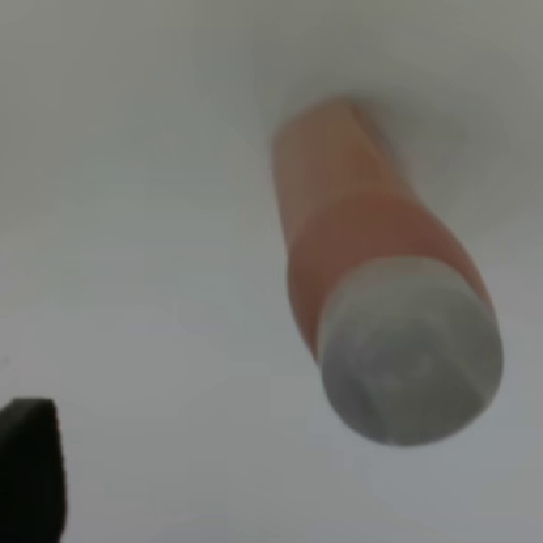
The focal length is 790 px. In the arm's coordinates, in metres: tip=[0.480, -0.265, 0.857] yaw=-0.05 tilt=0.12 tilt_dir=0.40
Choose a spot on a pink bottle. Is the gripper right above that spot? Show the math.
Pink bottle: pixel (385, 295)
Going straight down, the gripper lands at: (261, 181)
Error right in the picture ≈ 0.012 m
Error up in the picture ≈ 0.012 m (measured in the arm's xy plane; from this camera angle, the point appears below the landing spot)
Picture right, in the arm's axes = (cos(yaw), sin(yaw)) = (cos(-0.05), sin(-0.05)) = (0.999, -0.050)
Picture up, in the arm's axes = (-sin(yaw), cos(yaw)) = (0.050, 0.999)
Move = error right * picture right + error up * picture up = 0.012 * (0.999, -0.050) + 0.012 * (0.050, 0.999) = (0.013, 0.011) m
Target = tip + move = (0.480, -0.265) + (0.013, 0.011) = (0.493, -0.254) m
Length of the move = sqrt(0.013^2 + 0.011^2) = 0.017 m
Lined up (within 0.02 m)? 0.017 < 0.02, so yes
